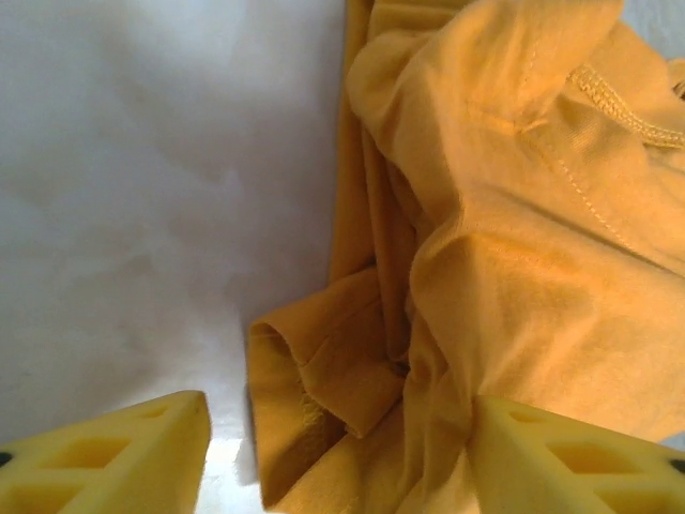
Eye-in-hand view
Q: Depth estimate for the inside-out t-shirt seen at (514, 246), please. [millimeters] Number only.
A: 98
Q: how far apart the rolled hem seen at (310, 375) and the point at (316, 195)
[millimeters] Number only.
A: 52
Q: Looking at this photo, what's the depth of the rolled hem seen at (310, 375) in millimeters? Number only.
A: 109
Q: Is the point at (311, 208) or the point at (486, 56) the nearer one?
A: point at (486, 56)
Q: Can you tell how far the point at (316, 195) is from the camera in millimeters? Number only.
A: 127
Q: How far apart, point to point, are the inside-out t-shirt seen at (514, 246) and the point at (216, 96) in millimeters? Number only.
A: 82
